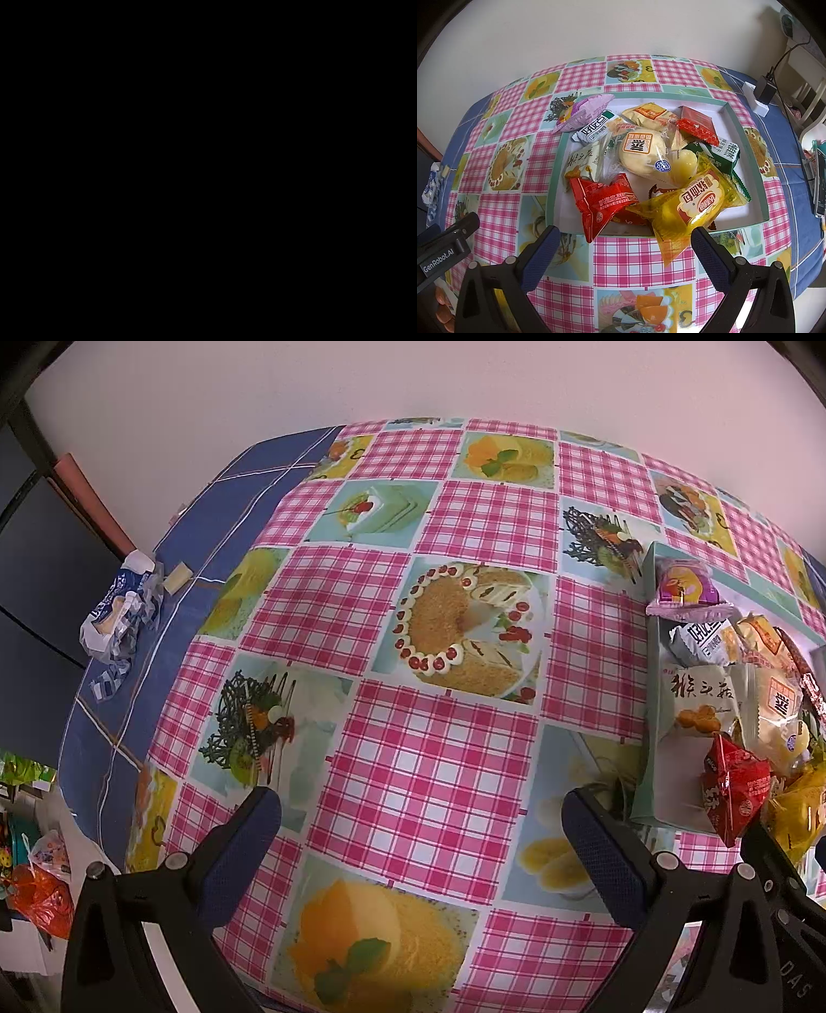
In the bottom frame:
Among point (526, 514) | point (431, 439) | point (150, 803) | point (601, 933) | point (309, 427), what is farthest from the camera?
point (309, 427)

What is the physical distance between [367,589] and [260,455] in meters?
0.428

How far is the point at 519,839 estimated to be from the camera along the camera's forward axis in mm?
166

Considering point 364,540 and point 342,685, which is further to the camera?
point 364,540

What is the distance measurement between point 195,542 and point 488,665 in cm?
41.0

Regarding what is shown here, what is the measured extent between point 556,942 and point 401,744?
0.158 meters

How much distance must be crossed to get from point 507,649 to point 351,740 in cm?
11.8

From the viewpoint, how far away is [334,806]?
0.624 ft

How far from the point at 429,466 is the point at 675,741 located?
357 millimetres

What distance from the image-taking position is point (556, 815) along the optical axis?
16.8 centimetres

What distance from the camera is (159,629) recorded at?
0.953 ft

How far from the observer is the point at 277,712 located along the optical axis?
223 millimetres

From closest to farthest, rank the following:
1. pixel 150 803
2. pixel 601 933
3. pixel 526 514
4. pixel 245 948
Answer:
pixel 601 933 < pixel 245 948 < pixel 150 803 < pixel 526 514

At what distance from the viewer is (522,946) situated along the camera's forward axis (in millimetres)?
134

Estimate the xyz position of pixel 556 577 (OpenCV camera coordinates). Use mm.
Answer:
(111, -79, 235)

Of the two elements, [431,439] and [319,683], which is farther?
[431,439]

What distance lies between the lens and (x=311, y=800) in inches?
7.62

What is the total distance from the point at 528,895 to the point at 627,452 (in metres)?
0.494

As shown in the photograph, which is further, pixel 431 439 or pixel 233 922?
pixel 431 439

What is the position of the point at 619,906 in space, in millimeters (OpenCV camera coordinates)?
(53, 58, 58)

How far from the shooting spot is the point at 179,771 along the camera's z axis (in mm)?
214

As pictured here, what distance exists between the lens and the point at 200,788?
206 mm

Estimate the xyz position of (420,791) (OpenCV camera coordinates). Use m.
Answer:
(0.004, 0.067, 0.187)
